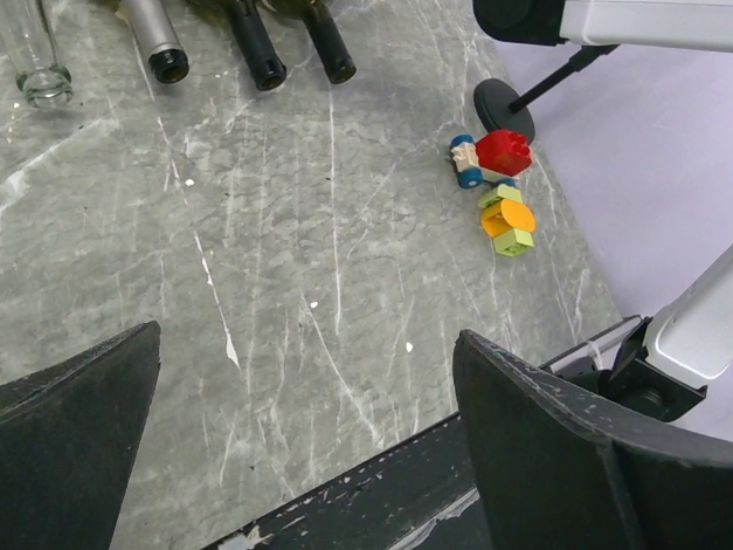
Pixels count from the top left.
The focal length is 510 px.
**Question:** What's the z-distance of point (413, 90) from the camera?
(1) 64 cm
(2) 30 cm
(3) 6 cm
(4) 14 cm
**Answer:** 1

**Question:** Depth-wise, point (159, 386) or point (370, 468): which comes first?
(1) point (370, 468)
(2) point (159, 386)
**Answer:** 2

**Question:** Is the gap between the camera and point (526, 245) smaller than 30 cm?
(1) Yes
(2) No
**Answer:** 2

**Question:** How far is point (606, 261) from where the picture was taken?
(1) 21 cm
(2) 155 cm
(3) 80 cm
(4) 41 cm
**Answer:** 3

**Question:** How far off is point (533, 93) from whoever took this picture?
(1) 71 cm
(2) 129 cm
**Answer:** 1

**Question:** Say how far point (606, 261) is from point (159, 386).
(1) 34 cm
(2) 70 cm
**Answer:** 2

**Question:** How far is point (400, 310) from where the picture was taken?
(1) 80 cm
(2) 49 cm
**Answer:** 2

